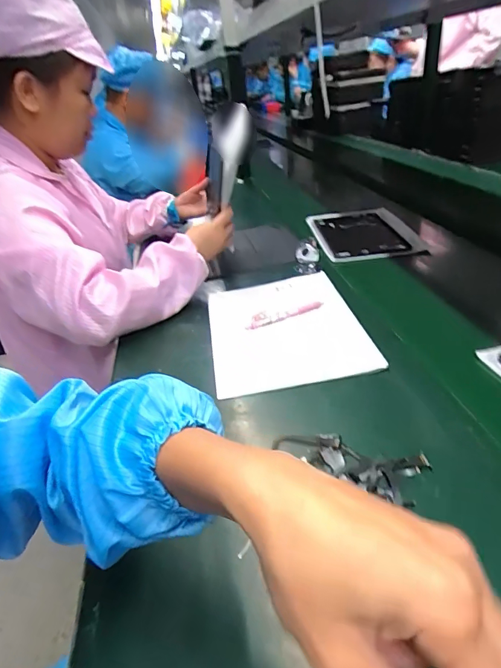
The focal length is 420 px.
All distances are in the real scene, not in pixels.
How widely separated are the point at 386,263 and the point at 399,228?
32.0 centimetres

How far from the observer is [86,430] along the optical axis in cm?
24.6

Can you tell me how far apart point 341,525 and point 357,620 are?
3.2 centimetres

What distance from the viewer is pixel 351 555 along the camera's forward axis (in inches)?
6.08

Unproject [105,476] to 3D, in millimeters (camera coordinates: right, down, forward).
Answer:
(-80, 79, 234)

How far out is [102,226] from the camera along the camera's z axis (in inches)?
34.40

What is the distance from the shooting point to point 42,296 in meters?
0.634

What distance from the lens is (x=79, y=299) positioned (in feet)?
2.033

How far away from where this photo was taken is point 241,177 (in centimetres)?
171.8

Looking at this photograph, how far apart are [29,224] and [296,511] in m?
0.629

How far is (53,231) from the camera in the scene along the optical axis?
26.22 inches

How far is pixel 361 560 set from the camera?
15.2cm

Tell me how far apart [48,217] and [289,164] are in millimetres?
2223

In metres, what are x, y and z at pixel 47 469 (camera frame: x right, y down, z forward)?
(-0.132, 0.088, 0.276)

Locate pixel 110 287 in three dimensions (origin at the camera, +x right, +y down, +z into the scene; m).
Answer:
(-0.213, -0.071, 0.643)

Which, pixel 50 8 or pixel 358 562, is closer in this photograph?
pixel 358 562

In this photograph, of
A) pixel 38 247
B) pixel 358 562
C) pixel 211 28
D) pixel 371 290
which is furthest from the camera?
pixel 211 28

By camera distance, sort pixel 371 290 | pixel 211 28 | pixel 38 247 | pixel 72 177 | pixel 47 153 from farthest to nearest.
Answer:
1. pixel 211 28
2. pixel 72 177
3. pixel 47 153
4. pixel 371 290
5. pixel 38 247

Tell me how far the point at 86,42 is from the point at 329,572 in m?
0.863

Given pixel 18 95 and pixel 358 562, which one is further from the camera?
pixel 18 95

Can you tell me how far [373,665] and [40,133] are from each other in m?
0.860

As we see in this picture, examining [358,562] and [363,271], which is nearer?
[358,562]

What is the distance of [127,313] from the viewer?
25.19 inches
